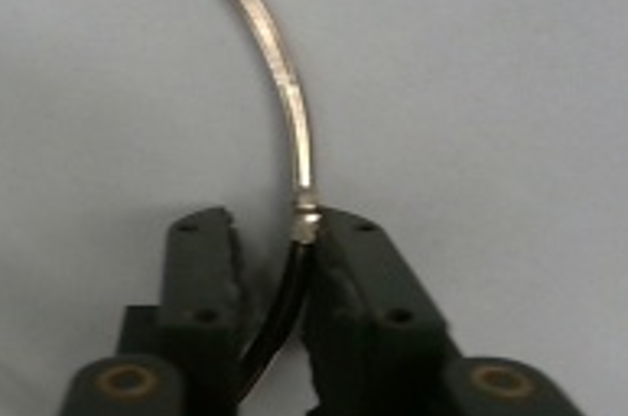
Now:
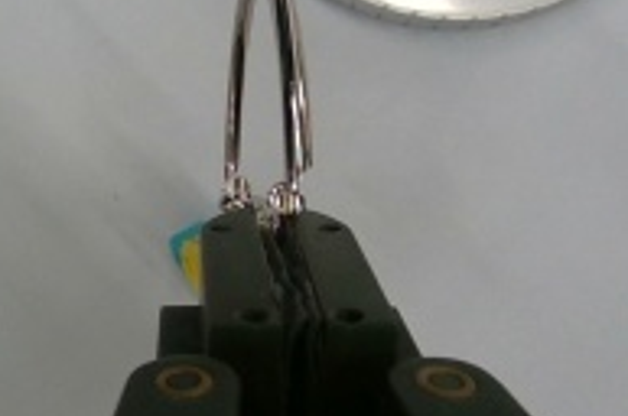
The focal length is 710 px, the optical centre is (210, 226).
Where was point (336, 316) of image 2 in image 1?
on the gripper
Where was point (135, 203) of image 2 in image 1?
out of view
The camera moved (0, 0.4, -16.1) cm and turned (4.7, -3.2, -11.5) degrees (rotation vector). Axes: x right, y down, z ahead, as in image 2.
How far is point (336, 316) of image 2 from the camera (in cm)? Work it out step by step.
In image 1: it moves with the camera, so can't triangulate
Depth by eye ≈ 8.6 cm
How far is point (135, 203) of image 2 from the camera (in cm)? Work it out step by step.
In image 1: out of view, so can't triangulate
Depth by eye ≈ 27.3 cm
